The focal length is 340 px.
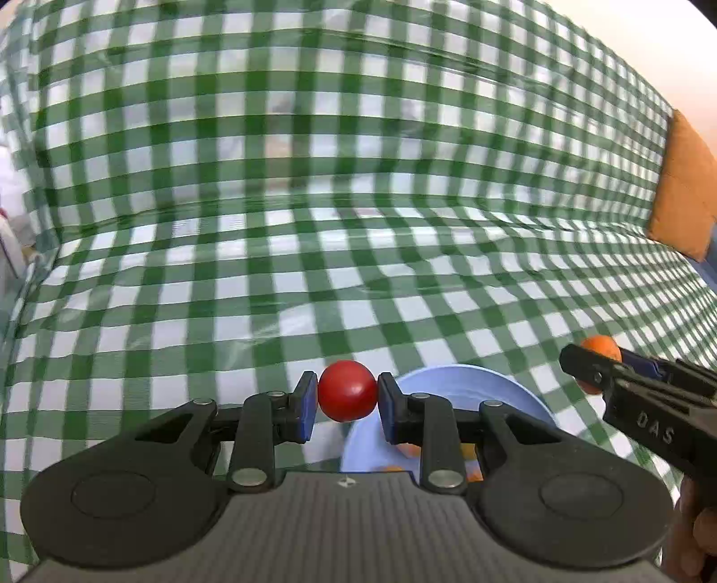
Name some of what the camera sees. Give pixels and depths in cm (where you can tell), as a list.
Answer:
- mandarin [601, 346]
- pale blue plate [466, 386]: 27.7 cm
- small red tomato [347, 391]: 14.3 cm
- orange cushion [681, 197]

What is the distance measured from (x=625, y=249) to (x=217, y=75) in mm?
852

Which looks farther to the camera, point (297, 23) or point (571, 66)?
point (571, 66)

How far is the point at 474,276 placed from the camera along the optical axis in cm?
40.4

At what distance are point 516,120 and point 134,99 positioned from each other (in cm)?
56.8

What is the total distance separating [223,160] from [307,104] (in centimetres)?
13.1

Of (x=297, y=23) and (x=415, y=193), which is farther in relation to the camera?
(x=415, y=193)

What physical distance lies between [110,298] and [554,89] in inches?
29.46

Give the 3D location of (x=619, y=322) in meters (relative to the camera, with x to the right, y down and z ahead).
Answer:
(0.412, 0.036, 0.383)

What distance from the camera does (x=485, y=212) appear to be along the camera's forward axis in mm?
526

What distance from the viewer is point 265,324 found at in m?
0.308

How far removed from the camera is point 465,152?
1.542 ft

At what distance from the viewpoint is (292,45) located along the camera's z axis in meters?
0.314

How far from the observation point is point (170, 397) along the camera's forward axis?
0.243 meters

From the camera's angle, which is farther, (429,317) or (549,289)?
(549,289)

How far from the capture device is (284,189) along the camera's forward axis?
1.418ft

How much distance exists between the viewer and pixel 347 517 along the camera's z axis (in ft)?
0.162

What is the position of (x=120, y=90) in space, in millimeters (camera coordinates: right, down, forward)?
(-280, -254, 273)
